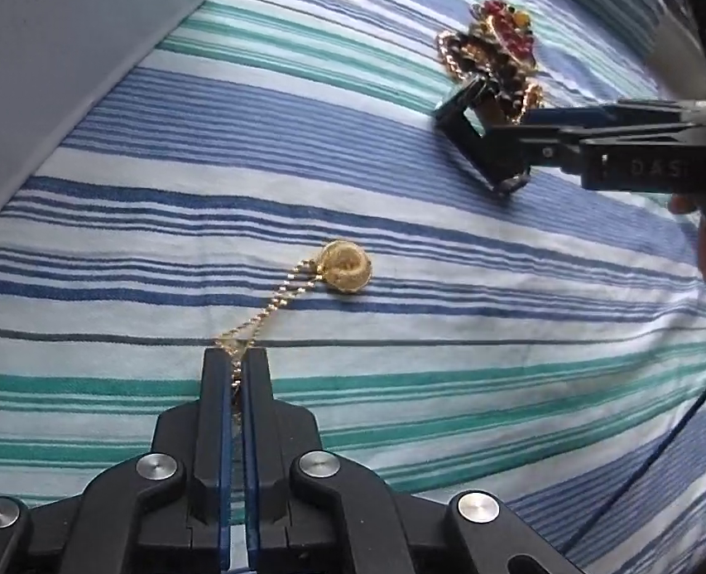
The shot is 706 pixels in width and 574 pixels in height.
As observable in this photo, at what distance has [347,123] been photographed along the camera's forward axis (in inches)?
9.88

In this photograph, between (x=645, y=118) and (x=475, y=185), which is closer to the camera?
(x=645, y=118)

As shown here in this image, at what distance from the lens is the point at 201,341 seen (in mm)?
165

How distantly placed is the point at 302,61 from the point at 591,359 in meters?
0.240

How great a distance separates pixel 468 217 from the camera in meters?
0.271

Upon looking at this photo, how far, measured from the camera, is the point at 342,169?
0.234 meters

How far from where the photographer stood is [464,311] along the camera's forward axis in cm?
24.1

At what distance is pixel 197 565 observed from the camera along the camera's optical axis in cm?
7.1

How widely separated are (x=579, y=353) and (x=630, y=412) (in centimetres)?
6.8

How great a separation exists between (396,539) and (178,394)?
0.346 ft

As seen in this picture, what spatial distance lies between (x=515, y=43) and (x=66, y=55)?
414 millimetres

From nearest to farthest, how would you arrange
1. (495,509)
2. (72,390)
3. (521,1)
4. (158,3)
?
(495,509) → (72,390) → (158,3) → (521,1)

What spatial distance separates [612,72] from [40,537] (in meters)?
0.770

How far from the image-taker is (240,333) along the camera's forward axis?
0.174 metres

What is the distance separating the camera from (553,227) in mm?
321

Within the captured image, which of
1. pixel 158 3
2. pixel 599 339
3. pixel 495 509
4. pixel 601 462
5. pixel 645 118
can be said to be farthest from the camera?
pixel 599 339

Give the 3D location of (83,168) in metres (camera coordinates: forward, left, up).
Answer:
(0.163, 0.097, 0.043)

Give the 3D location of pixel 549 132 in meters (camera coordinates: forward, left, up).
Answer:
(0.213, -0.093, 0.066)

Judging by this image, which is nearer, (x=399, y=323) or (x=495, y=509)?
(x=495, y=509)

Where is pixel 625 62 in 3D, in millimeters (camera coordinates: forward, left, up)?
(698, -472, 340)

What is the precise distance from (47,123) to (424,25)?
0.300m

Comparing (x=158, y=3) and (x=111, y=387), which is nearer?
(x=111, y=387)

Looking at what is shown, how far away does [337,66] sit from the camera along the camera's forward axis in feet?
0.879
